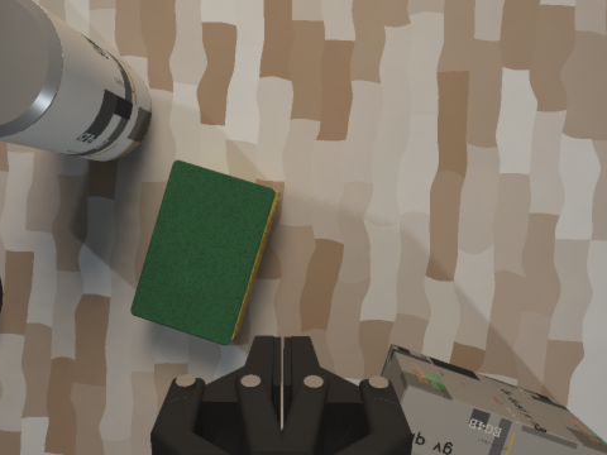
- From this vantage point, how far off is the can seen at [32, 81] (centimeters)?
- 22.6 cm
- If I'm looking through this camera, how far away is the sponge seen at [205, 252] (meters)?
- 0.312 m
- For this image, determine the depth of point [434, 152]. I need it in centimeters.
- 33.7 cm
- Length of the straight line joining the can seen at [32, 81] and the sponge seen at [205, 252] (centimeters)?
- 13.0 cm
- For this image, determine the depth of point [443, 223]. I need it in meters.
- 0.338 m
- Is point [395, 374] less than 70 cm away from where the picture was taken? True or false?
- true
